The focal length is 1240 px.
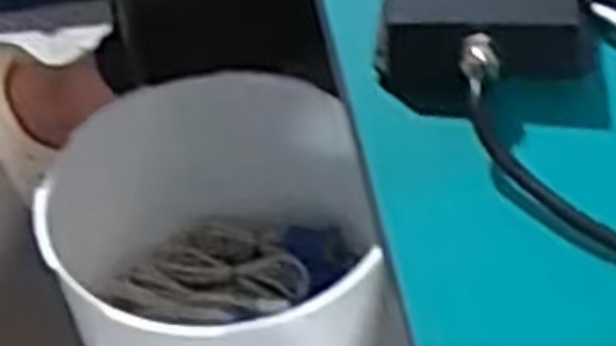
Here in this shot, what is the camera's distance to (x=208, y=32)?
4.586 ft

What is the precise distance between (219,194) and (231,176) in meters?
0.027

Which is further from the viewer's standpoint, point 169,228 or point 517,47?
point 169,228

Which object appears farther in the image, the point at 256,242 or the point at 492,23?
the point at 256,242

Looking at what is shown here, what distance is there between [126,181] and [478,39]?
2.709 feet

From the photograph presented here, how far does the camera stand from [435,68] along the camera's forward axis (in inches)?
18.23

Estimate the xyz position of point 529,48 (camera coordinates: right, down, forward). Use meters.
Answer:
(0.082, -0.046, 0.455)

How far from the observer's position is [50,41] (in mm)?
1736

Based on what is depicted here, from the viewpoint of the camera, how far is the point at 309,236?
1.189m

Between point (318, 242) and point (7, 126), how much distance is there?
1.274 ft

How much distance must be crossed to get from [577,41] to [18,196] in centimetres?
116.9

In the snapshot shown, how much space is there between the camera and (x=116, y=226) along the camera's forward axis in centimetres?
125.2

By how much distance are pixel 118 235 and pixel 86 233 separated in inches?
1.33

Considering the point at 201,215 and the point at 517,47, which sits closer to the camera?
the point at 517,47

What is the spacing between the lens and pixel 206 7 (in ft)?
4.448

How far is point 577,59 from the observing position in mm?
456

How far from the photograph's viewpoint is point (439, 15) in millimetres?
463

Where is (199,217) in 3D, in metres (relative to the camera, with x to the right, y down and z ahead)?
(-0.106, 0.043, 1.217)

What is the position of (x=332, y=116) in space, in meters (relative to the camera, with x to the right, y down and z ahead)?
(0.023, -0.052, 1.119)

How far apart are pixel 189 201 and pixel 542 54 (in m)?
0.786

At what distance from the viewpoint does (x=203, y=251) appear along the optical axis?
1.224 metres
